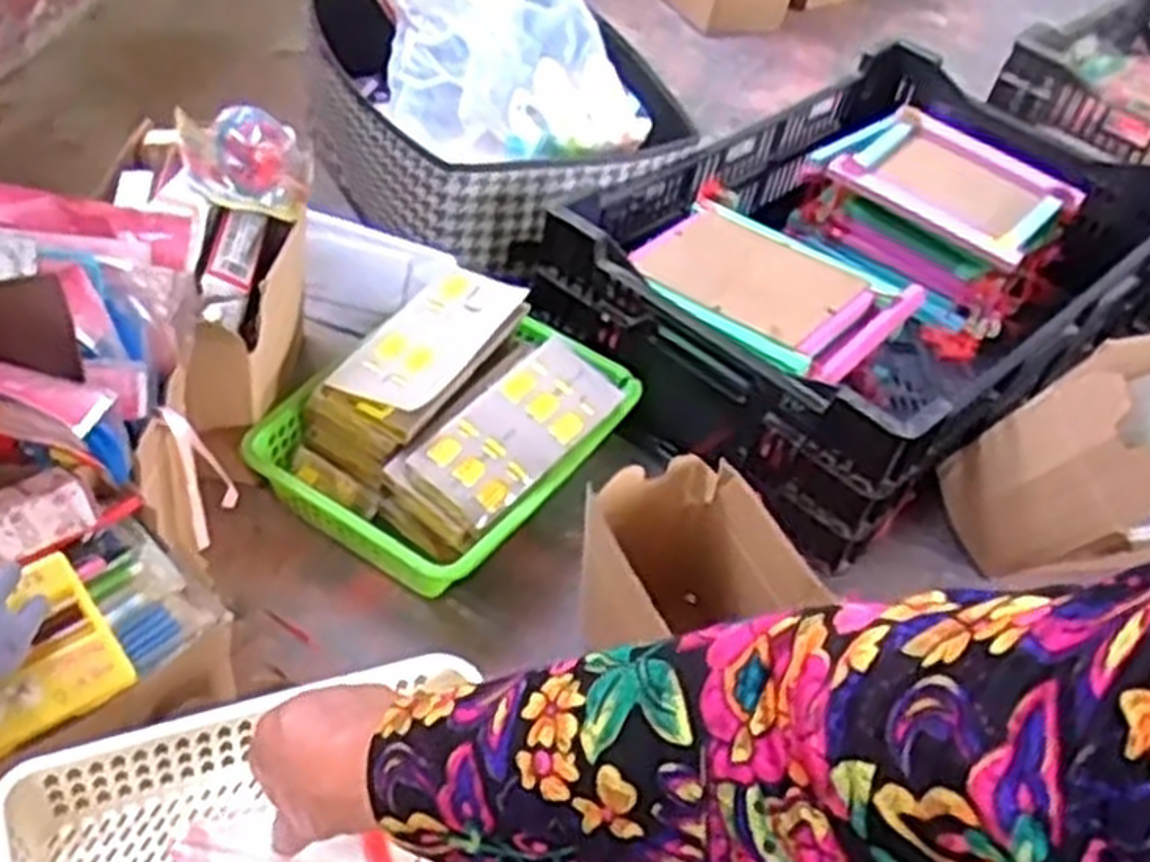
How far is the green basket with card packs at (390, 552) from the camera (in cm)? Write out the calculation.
Edge pixels: (324, 535), (540, 322)
Real size ≈ 27.1 cm
Size in the image = √((540 - 324)² + (535 - 322)²) = 303 px
Focal length ≈ 1130 px
Distance from the camera = focal length × real size / size in the image = 1130 × 27.1 / 303 = 101.1 cm
